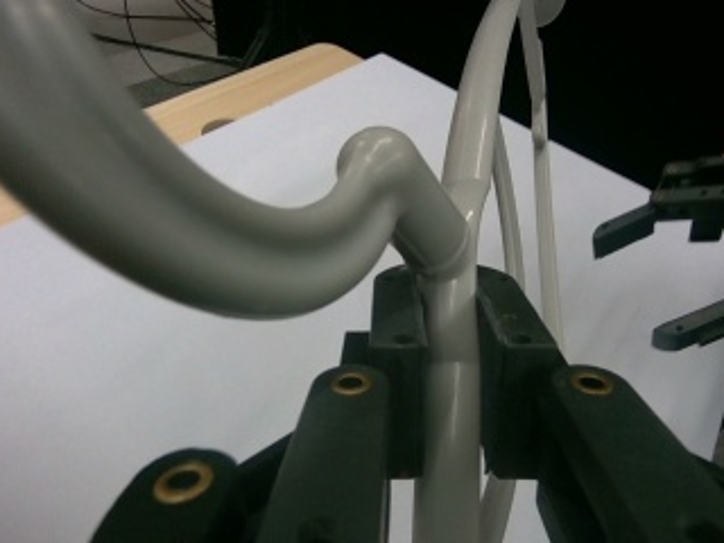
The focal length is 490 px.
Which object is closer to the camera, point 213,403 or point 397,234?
point 397,234

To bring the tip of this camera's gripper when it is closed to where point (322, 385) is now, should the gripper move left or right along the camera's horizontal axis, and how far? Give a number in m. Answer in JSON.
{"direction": "left", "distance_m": 0.025}

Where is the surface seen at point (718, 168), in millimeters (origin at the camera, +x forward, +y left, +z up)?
(261, -202, 58)

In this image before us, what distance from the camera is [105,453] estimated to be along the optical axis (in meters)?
0.278

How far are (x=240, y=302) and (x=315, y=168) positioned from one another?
41.7 cm

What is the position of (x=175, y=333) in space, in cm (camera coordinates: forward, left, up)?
(33.2, 12.2, -4.1)

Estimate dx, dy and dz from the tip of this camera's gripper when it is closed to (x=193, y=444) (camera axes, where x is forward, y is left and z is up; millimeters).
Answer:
(174, 114, -92)

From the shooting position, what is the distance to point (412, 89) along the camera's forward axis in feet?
1.890

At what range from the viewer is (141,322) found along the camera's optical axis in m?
0.335

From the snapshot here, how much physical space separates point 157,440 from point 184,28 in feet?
6.441

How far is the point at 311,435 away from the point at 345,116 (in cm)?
49.7

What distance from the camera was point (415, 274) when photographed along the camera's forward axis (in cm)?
10.5

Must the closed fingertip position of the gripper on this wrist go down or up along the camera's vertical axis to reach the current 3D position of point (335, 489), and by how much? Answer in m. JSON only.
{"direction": "down", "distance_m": 0.017}

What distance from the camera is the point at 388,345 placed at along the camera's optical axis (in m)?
0.080

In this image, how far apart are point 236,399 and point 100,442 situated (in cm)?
7.4

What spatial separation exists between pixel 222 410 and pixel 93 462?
7.0cm

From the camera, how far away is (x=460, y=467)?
0.081 m

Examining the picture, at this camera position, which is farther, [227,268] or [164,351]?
[164,351]

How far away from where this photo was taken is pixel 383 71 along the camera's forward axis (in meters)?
0.593

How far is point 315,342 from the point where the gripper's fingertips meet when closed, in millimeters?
238

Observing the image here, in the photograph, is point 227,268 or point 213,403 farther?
point 213,403

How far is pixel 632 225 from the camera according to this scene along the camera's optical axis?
274mm

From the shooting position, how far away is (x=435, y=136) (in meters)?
0.517

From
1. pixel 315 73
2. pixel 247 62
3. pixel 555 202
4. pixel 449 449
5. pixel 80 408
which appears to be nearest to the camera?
pixel 449 449

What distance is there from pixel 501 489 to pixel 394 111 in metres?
0.463

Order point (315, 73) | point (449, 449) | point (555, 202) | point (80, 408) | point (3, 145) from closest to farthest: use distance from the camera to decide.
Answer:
point (3, 145)
point (449, 449)
point (80, 408)
point (555, 202)
point (315, 73)

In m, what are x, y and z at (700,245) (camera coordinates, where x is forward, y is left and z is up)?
(0.453, -0.331, 0.026)
